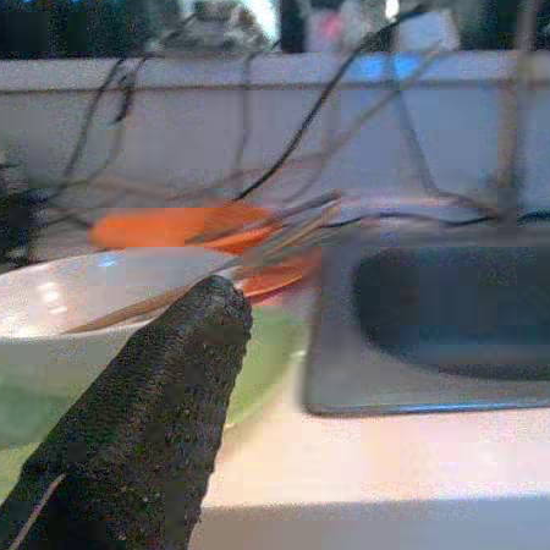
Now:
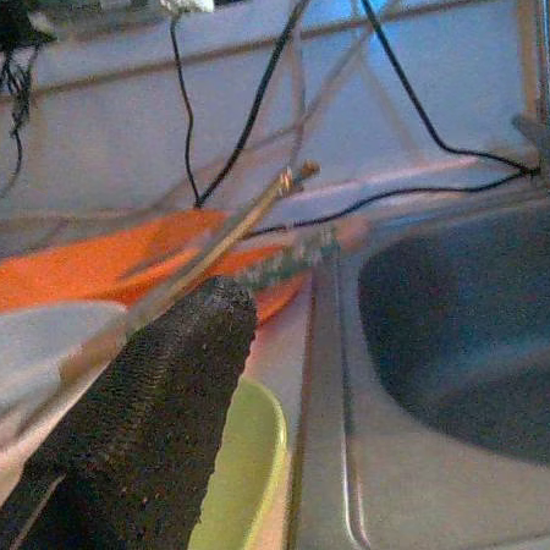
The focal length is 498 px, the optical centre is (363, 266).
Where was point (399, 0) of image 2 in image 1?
[418, 75]
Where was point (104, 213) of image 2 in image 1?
[165, 189]
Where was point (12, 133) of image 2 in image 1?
[117, 119]
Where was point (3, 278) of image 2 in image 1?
[109, 226]
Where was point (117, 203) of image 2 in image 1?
[176, 184]
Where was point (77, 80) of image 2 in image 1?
[168, 87]
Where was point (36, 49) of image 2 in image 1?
[142, 61]
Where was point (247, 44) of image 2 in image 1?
[301, 85]
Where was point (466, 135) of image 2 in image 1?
[452, 181]
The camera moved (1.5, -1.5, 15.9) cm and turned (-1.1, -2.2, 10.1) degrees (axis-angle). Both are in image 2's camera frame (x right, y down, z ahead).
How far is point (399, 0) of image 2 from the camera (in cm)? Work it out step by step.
Match in image 1: (418, 75)
Lens distortion: small
Without the rotation = (418, 75) rotated by (1.1, 2.2, -10.1) degrees = (402, 55)
Disparity in y = 55 - 0 = 55 px
Pixels from centre = 55 - 266 = -211 px
Depth = (focal length × move down - pixels from centre × move ahead) / disparity = (498 × (-1.5) - (-211) × 15.9) / 55 = (-747 - (-3354.9)) / 55 = 2607.9 / 55 = 47.4 cm
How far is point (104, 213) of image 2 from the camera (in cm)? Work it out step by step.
Match in image 1: (165, 189)
Lens distortion: small
Without the rotation = (165, 189) rotated by (1.1, 2.2, -10.1) degrees = (175, 214)
Disparity in x = 175 - 104 = 71 px
Pixels from centre = 175 - 363 = -188 px
Depth = (focal length × move right - pixels from centre × move ahead) / disparity = (498 × 1.5 - (-188) × 15.9) / 71 = (747 - (-2989.2)) / 71 = 3736.2 / 71 = 52.6 cm
